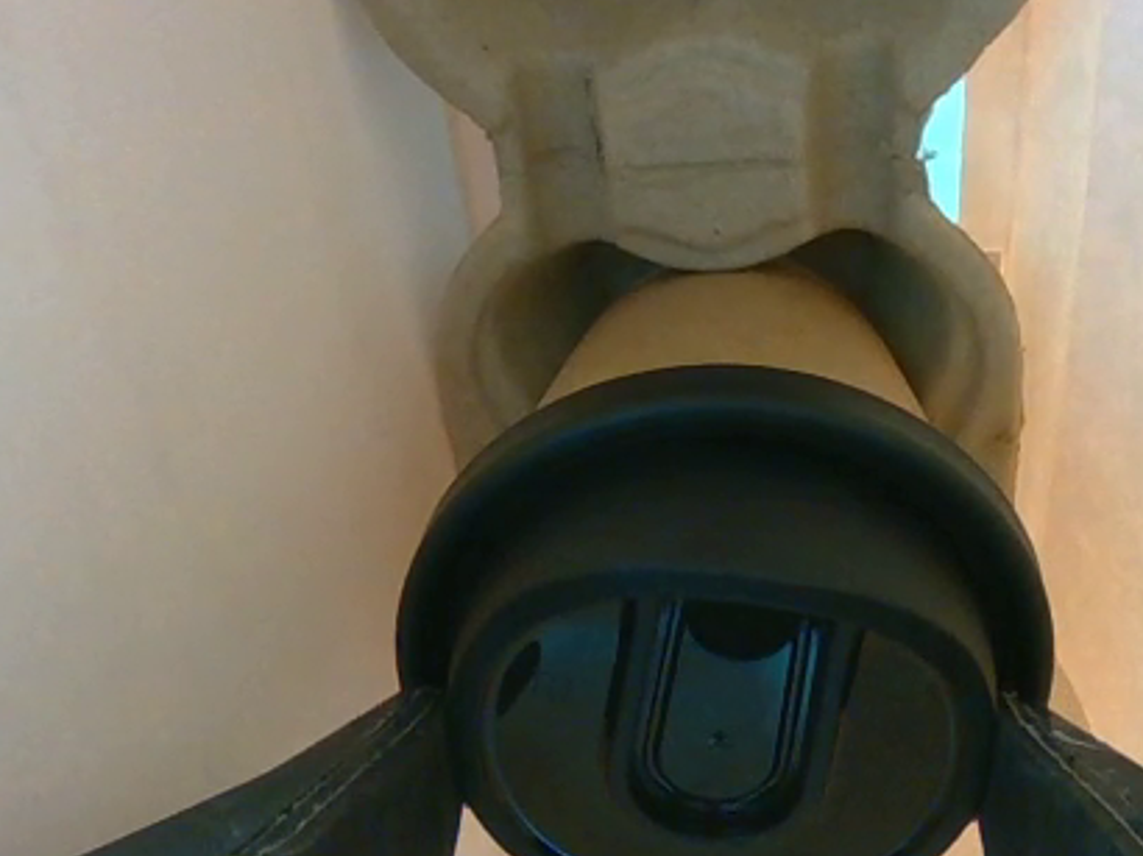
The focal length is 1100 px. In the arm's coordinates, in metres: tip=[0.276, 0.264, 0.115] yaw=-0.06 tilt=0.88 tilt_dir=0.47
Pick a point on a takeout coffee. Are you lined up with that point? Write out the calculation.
Takeout coffee: at (723, 712)
Spot straight below the gripper: (700, 675)
Gap right in the image ≈ -0.007 m (as if seen from straight overhead; perspective puts the point's pixel right of the landing spot)
Gap up in the image ≈ 0.004 m
Image right, in the arm's axes = (cos(yaw), sin(yaw)) = (cos(-0.06), sin(-0.06)) = (0.998, -0.060)
Image up, in the arm's axes = (-sin(yaw), cos(yaw)) = (0.060, 0.998)
Move = gap right · image right + gap up · image up = -0.007 · (0.998, -0.060) + 0.004 · (0.060, 0.998) = (-0.007, 0.004) m
Target = tip + move = (0.276, 0.264) + (-0.007, 0.004) = (0.269, 0.268) m
Length of the move = √((-0.007)² + 0.004²) = 0.008 m
Lined up (within 0.02 m)? 0.008 < 0.02, so yes
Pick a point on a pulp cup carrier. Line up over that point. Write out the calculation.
Pulp cup carrier: at (687, 71)
Spot straight below the gripper: (700, 675)
Gap right in the image ≈ 0.050 m
Gap up in the image ≈ 0.071 m
Image right, in the arm's axes = (cos(yaw), sin(yaw)) = (cos(-0.06), sin(-0.06)) = (0.998, -0.060)
Image up, in the arm's axes = (-sin(yaw), cos(yaw)) = (0.060, 0.998)
Move = gap right · image right + gap up · image up = 0.050 · (0.998, -0.060) + 0.071 · (0.060, 0.998) = (0.054, 0.068) m
Target = tip + move = (0.276, 0.264) + (0.054, 0.068) = (0.330, 0.332) m
Length of the move = √(0.054² + 0.068²) = 0.087 m
Lined up already (within 0.02 m)? 0.087 ≥ 0.02, so no
